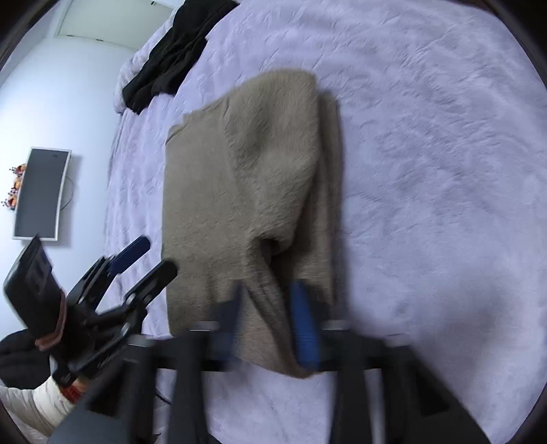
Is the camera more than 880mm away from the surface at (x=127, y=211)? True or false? False.
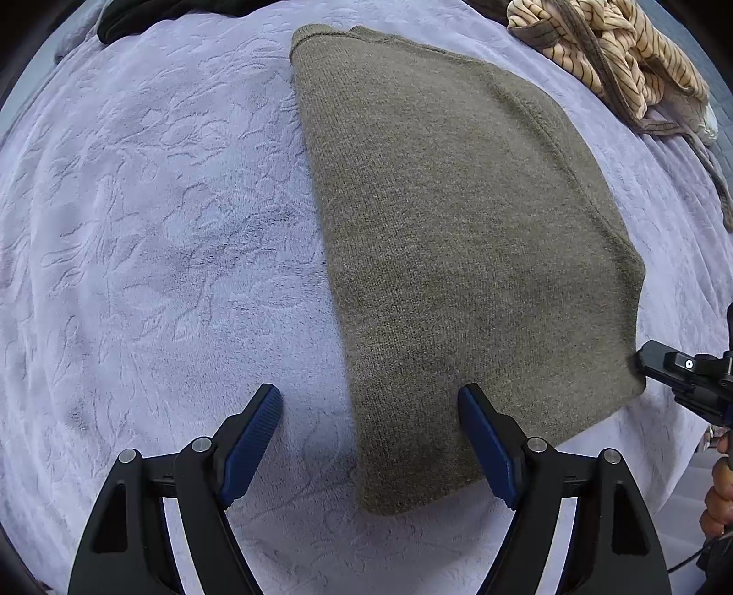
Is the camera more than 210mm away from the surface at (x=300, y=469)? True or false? False.
